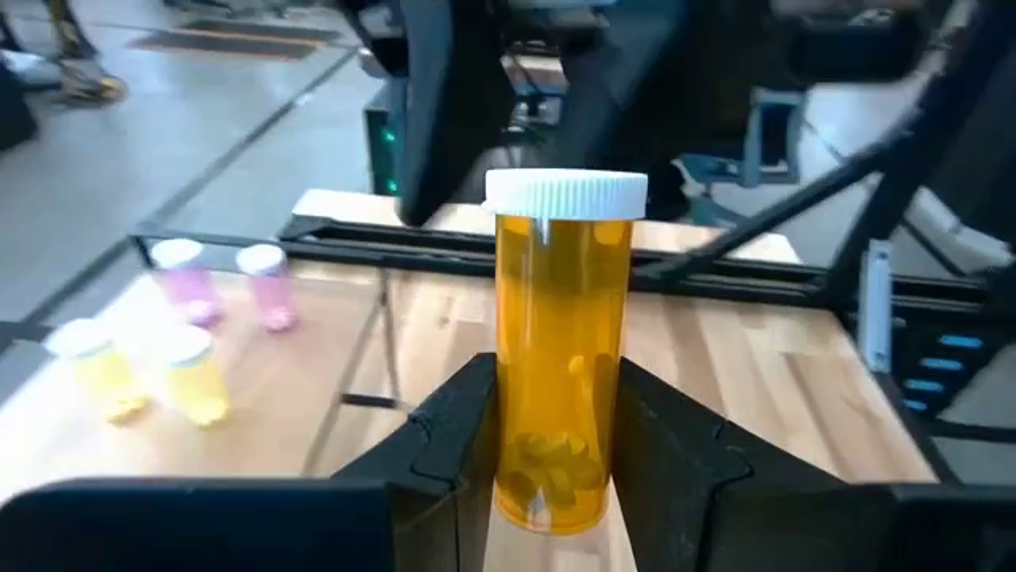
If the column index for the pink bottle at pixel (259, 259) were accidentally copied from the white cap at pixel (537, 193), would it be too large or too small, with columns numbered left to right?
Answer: too large
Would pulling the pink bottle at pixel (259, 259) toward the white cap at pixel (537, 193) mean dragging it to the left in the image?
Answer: no
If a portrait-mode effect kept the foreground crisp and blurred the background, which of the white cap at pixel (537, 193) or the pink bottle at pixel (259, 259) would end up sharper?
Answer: the white cap
